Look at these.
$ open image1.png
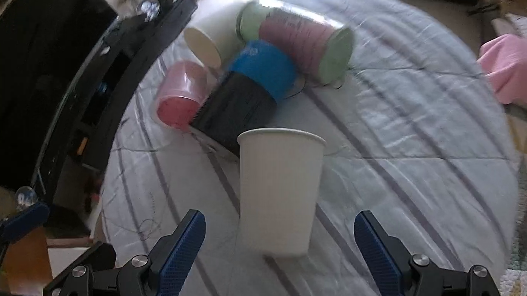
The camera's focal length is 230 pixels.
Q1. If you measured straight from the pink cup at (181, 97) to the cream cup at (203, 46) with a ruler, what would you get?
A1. The real-world distance between the pink cup at (181, 97) and the cream cup at (203, 46) is approximately 0.084 m.

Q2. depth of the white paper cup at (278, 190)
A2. The white paper cup at (278, 190) has a depth from the camera of 0.160 m.

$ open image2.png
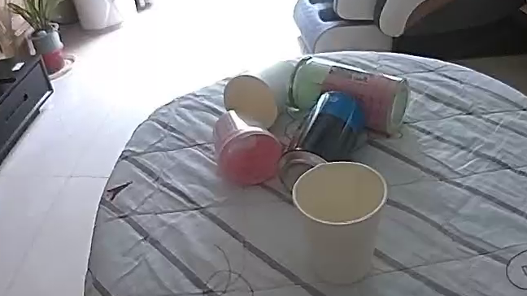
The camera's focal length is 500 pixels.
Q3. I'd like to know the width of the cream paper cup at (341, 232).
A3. The physical width of the cream paper cup at (341, 232) comes out to 0.057 m.

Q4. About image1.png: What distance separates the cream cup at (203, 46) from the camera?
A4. The distance between the lens and the cream cup at (203, 46) is 0.257 m.

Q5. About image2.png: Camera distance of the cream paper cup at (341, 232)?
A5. The distance between the lens and the cream paper cup at (341, 232) is 0.369 m.

